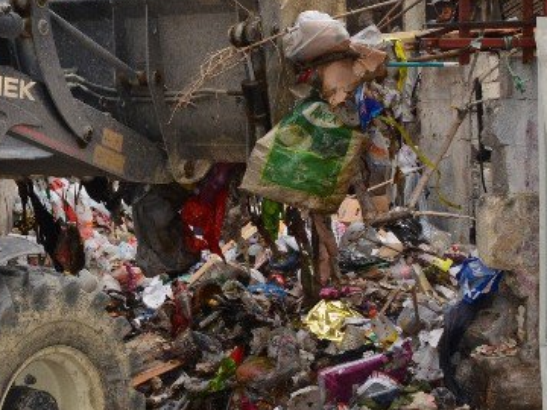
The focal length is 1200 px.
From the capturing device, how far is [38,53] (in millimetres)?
4874

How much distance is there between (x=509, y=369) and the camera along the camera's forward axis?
5863 mm

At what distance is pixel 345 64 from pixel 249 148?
58 cm

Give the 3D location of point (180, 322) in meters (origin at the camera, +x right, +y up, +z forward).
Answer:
(-0.57, -0.71, 7.42)

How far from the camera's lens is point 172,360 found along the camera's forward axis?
22.4 ft

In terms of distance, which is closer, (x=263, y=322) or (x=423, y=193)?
(x=263, y=322)

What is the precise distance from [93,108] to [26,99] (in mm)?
562

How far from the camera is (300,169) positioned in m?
5.48

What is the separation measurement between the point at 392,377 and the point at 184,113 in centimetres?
196

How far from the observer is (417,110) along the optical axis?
1615cm

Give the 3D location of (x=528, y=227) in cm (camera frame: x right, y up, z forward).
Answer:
(118, -9, 599)

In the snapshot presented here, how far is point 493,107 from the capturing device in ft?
36.0

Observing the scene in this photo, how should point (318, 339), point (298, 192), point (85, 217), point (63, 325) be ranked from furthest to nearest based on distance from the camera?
point (85, 217), point (318, 339), point (298, 192), point (63, 325)

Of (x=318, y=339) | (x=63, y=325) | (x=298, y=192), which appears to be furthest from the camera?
(x=318, y=339)

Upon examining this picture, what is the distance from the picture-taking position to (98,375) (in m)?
4.55

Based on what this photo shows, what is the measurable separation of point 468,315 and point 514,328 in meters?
0.22

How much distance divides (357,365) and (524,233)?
118cm

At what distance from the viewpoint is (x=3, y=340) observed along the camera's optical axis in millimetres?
4071

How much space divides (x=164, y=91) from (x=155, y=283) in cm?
340

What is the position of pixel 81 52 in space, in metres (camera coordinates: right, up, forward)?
(-0.89, 0.71, 5.54)

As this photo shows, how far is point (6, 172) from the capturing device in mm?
4957

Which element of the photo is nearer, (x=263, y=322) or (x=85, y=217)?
(x=263, y=322)
